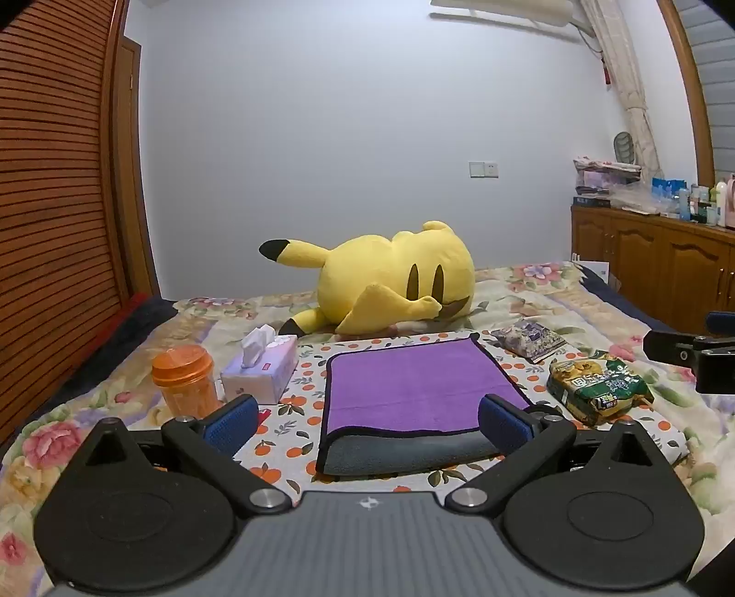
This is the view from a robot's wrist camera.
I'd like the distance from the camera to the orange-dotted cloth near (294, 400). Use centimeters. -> 51.6
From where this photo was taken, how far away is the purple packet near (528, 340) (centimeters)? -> 59.0
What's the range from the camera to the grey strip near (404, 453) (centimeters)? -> 35.9
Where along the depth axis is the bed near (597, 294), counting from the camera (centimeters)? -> 91.5
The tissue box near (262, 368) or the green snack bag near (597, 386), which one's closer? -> green snack bag
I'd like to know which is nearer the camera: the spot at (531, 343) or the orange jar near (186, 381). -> orange jar near (186, 381)
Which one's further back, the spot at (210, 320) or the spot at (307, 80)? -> spot at (307, 80)
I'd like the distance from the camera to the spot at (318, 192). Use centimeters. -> 173.1
